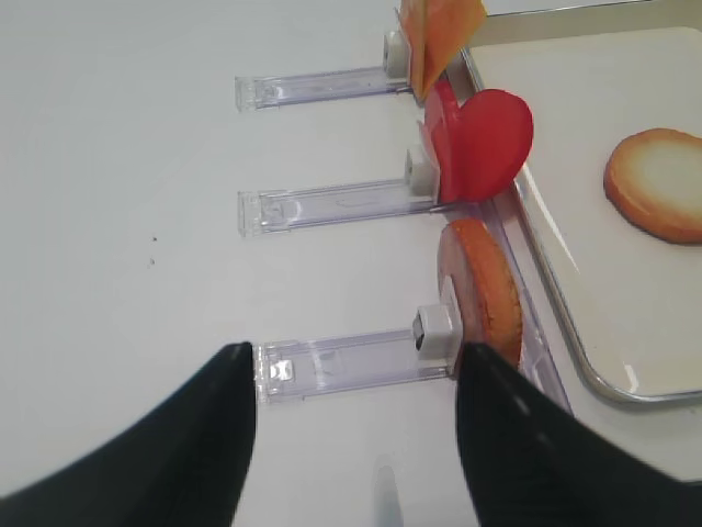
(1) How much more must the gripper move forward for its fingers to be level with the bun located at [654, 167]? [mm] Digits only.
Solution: 284
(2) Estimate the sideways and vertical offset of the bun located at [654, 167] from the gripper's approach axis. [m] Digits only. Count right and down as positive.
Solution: (+0.223, +0.026)
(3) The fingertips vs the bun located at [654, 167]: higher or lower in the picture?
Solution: lower
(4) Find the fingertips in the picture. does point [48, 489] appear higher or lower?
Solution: lower
